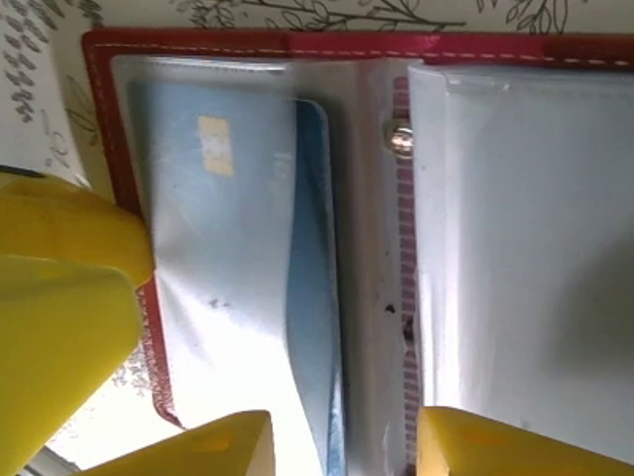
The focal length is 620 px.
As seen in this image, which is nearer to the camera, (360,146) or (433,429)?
(433,429)

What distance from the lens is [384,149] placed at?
0.100 metres

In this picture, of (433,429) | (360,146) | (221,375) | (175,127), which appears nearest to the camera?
(433,429)

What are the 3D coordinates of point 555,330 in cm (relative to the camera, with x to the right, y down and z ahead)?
(3.6, 1.4, 9.4)

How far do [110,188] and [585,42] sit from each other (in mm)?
117

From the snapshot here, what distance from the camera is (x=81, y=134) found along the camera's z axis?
0.503 feet

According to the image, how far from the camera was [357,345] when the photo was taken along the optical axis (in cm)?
12.3

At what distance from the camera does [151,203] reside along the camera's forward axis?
0.142m

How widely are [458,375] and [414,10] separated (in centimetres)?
6.1

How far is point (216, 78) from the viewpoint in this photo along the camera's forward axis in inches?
4.52

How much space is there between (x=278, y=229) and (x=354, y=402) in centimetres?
4.1

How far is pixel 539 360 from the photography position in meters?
0.097

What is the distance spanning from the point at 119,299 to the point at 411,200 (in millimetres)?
54

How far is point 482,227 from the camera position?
93 millimetres

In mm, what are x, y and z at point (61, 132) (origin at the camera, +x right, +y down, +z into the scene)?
(-65, -27, 159)

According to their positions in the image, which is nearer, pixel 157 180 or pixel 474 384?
pixel 474 384

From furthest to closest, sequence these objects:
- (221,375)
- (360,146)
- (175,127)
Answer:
(221,375) > (175,127) > (360,146)

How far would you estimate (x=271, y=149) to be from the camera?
0.111 m

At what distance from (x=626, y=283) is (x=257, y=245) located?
6.9 cm

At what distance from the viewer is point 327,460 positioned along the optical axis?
0.472 ft

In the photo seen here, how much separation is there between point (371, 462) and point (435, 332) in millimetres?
44

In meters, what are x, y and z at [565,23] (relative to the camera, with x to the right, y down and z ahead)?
(0.033, -0.029, 0.080)

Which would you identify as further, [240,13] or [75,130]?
[75,130]
